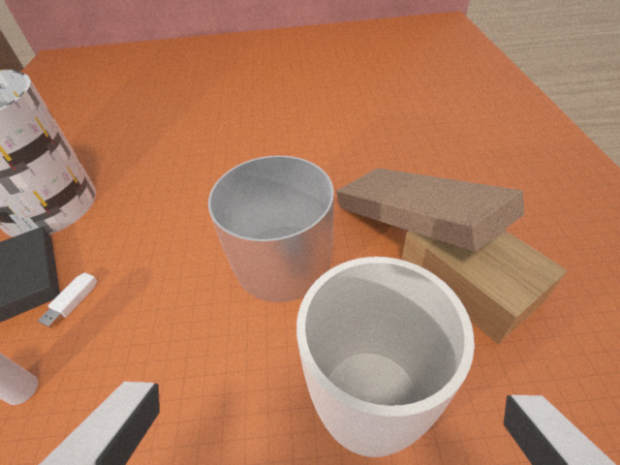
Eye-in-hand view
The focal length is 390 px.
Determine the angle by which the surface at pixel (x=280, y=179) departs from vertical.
roughly 1 degree
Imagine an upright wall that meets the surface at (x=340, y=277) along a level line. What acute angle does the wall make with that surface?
roughly 1 degree
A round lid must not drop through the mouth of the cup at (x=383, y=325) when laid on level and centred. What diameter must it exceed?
roughly 7.1 cm
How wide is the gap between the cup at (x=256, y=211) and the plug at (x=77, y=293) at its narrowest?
roughly 11.4 cm
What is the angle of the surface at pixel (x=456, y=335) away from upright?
roughly 0 degrees
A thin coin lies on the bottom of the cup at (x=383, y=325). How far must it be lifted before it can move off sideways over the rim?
roughly 9.4 cm
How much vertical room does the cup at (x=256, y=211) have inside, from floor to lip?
roughly 7.6 cm
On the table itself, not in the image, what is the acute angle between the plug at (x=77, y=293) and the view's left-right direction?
roughly 66 degrees
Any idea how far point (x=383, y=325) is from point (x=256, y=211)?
roughly 15.0 cm
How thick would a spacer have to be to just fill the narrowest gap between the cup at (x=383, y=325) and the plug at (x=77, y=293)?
roughly 20.1 cm
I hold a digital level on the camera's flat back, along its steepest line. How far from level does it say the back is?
roughly 42 degrees
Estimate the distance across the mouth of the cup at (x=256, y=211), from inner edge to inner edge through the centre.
roughly 8.5 cm
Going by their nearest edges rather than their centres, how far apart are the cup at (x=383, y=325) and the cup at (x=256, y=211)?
roughly 4.7 cm
